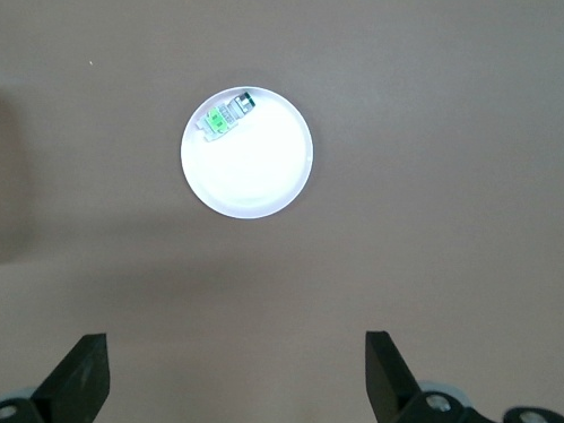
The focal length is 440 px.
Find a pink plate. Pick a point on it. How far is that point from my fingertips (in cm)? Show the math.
Where the fingertips would meet: pixel (237, 340), depth ~ 16.4 cm
Pink plate: pixel (246, 175), depth ~ 62.4 cm
Ahead = object depth - fingertip depth = 62.4 - 16.4 = 46.0 cm
Right of the fingertips ~ -1.6 cm
Down from the fingertips ~ -6.8 cm
Straight-line distance = sqrt(ahead**2 + right**2 + down**2) = sqrt(46.0**2 + (-1.6)**2 + (-6.8)**2) = 46.5 cm
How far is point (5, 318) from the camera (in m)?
0.65
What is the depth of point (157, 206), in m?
0.63
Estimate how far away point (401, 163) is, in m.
0.63
